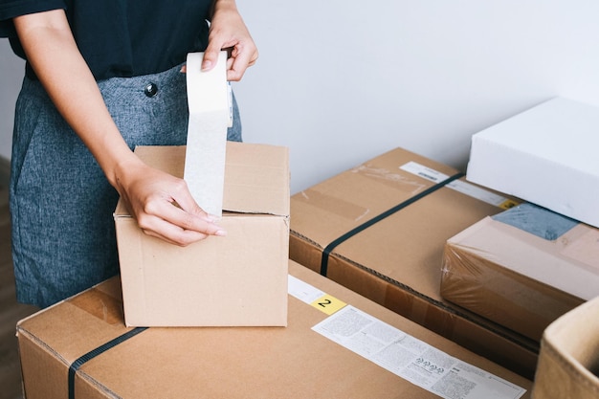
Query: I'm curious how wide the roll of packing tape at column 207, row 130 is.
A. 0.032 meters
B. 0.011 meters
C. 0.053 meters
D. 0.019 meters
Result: C. 0.053 meters
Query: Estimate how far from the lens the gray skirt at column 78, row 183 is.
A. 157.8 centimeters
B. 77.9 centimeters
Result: A. 157.8 centimeters
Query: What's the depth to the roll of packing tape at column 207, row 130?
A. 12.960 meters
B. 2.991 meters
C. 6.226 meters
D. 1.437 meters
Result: D. 1.437 meters
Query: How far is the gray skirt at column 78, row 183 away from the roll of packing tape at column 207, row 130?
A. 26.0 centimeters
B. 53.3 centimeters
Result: A. 26.0 centimeters
